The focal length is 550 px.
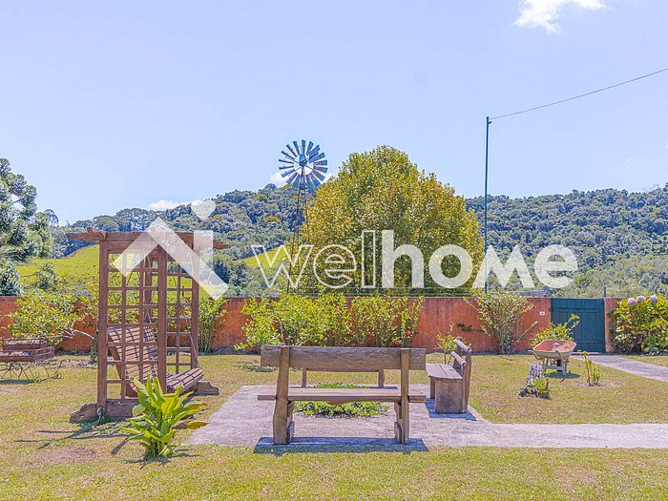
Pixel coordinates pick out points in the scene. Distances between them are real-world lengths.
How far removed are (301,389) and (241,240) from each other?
101ft

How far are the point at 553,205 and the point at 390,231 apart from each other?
92.9 feet

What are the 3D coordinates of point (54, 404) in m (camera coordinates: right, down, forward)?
(-3.77, 2.08, 7.48)

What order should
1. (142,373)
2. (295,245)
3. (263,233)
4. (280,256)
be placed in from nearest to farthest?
1. (142,373)
2. (295,245)
3. (280,256)
4. (263,233)

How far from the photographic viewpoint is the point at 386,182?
74.8 feet

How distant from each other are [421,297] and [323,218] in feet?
30.3

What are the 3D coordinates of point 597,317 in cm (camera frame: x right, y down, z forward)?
(745, 188, 1531)

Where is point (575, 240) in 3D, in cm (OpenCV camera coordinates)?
(1676, -73, 3759)

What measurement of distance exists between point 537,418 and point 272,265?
63.8 feet

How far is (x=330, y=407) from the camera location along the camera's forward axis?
22.3ft

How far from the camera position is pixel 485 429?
19.6 ft

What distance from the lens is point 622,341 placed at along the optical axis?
14.9 metres

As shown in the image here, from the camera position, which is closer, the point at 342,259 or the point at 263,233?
the point at 342,259

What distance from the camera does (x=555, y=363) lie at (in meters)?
11.3

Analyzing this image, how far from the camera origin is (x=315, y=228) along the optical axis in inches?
898

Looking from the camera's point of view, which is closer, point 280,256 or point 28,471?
point 28,471

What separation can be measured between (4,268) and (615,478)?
59.7 ft

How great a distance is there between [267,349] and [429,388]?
3718 mm

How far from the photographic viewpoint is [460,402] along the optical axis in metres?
6.83

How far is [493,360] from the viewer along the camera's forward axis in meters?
13.1

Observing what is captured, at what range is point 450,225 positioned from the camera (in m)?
22.8

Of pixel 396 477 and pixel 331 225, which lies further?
pixel 331 225

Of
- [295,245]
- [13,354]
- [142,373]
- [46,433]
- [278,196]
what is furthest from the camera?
[278,196]
